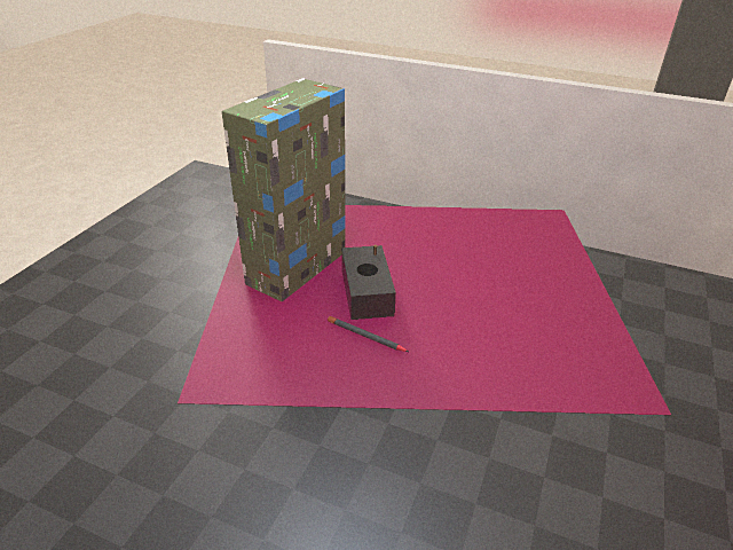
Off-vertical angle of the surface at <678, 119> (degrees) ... 0
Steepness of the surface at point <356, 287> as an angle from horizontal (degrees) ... 1
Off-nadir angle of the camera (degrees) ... 54
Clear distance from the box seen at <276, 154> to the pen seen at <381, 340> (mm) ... 68
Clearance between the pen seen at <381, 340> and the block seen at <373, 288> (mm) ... 12
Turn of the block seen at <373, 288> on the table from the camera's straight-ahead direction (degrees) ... 9
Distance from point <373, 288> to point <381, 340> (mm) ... 66
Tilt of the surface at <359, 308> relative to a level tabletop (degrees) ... 90
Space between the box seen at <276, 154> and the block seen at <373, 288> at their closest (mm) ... 21
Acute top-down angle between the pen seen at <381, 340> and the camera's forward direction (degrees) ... 60
